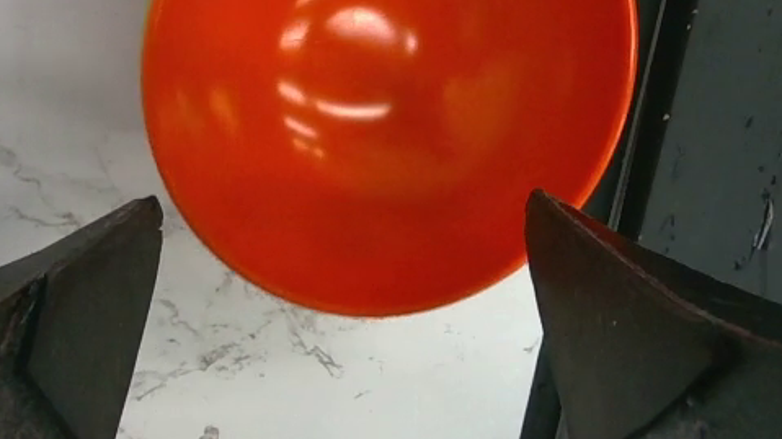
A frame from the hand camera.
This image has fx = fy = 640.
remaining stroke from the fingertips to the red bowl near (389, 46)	56 mm
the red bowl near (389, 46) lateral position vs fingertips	13 mm right
